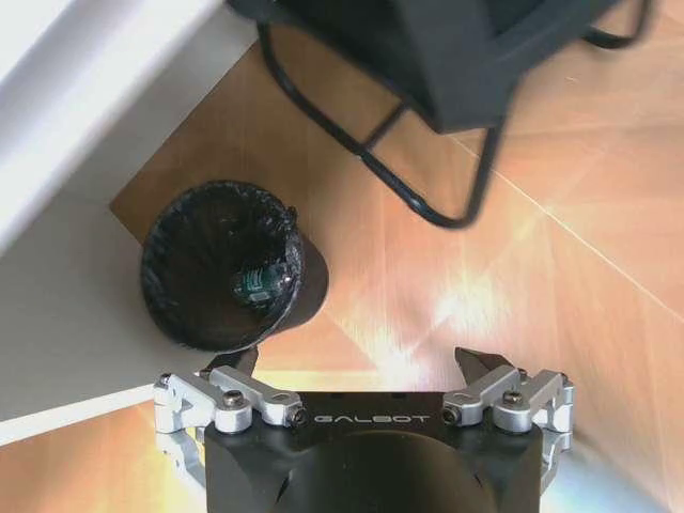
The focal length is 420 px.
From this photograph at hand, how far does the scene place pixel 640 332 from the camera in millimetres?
680

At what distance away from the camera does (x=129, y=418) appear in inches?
33.20

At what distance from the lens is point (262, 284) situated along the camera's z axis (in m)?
0.791

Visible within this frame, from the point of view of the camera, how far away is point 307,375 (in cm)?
78.4

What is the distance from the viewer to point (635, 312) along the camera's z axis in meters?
0.687

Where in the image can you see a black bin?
(230, 268)

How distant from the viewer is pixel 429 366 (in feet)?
2.445
